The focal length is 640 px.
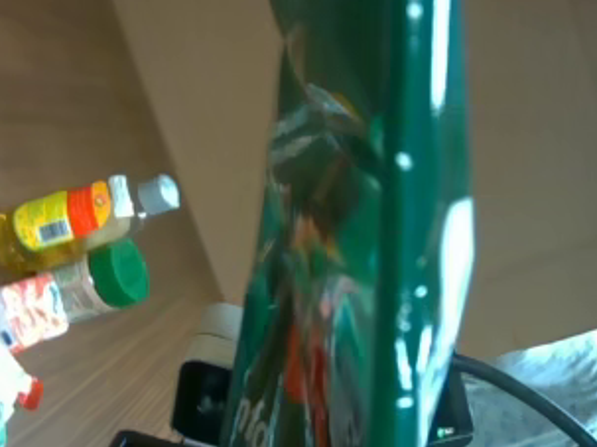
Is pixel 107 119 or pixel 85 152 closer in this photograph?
pixel 85 152

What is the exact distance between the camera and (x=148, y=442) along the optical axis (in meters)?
0.220

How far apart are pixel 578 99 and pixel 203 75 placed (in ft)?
1.944

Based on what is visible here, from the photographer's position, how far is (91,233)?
56.7 centimetres

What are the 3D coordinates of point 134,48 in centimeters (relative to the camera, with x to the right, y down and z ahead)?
(-25.5, -27.5, 106.2)

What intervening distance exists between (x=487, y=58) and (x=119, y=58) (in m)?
0.552

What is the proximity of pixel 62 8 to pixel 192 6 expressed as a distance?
23.8 centimetres

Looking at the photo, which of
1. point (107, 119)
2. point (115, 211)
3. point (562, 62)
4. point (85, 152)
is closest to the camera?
point (115, 211)

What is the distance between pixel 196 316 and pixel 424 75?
896 millimetres

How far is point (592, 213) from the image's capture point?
0.993 meters

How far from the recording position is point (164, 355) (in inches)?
31.79

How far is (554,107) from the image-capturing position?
0.973m

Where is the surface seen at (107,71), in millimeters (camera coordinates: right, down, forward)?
(-260, -207, 927)

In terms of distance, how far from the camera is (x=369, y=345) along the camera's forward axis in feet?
0.229

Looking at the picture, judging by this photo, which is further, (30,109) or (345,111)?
(30,109)

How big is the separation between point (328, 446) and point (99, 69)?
0.905 meters

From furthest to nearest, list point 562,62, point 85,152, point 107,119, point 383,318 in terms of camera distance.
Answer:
point 562,62
point 107,119
point 85,152
point 383,318

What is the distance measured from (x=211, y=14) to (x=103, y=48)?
188 millimetres

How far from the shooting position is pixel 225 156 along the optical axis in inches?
42.71

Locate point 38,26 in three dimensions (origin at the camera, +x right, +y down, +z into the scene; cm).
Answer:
(-29.9, -22.7, 78.9)

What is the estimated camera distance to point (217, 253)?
1094mm

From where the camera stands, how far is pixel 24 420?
53.8 cm

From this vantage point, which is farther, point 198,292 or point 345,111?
point 198,292
